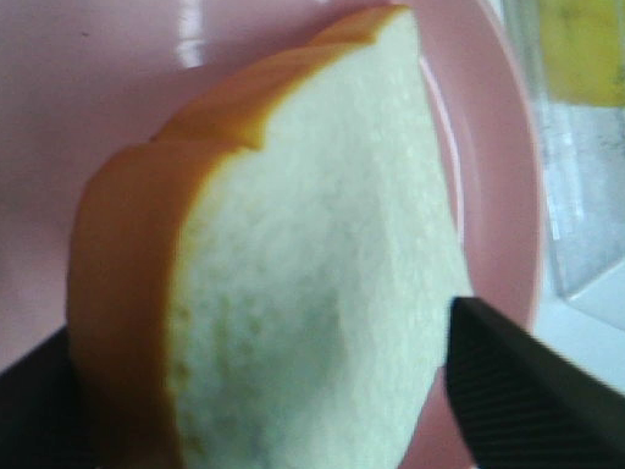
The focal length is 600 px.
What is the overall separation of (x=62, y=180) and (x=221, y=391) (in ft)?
0.286

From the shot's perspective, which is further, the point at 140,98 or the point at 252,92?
the point at 140,98

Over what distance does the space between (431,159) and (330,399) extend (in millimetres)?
79

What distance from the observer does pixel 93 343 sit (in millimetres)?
80

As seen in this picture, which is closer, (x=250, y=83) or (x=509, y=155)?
(x=250, y=83)

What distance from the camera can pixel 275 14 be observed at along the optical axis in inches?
6.53

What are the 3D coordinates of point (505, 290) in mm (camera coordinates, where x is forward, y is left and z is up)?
(218, -68, -19)

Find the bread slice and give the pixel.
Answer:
[310, 323]

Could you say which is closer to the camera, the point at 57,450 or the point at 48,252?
the point at 57,450

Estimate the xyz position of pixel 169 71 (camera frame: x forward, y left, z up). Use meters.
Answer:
(0.153, 0.037, 0.042)

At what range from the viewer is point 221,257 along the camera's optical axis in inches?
3.03

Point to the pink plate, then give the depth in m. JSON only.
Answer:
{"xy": [6, 101], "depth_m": 0.131}

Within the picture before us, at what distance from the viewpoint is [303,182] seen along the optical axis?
3.79 inches

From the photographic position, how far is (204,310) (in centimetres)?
7.5

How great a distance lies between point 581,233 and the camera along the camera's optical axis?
253 millimetres

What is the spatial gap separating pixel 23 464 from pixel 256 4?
5.09 inches

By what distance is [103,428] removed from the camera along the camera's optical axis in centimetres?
8.3

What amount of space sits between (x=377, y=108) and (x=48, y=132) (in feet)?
0.253

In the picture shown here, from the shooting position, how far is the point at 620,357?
314mm
